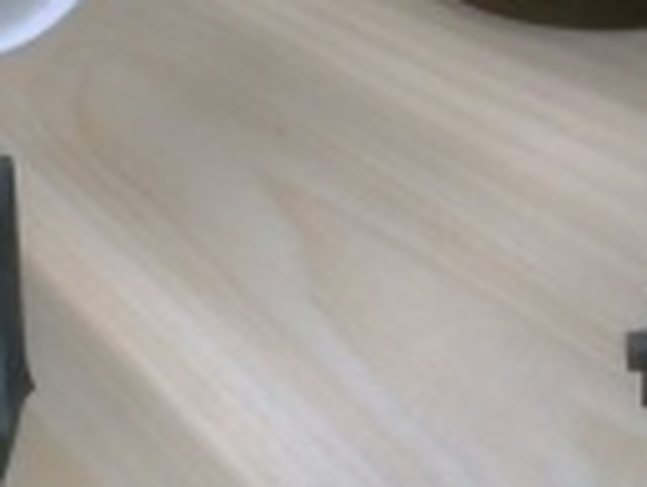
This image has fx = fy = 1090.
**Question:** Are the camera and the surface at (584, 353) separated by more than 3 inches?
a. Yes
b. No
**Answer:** a

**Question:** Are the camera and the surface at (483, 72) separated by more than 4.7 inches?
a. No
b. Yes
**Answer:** b

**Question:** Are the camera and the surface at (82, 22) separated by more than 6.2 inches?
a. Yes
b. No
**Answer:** a

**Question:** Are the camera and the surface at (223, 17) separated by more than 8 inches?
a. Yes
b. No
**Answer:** a

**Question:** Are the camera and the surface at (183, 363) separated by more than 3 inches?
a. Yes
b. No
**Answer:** a

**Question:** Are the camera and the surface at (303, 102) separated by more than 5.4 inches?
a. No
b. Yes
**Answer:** b

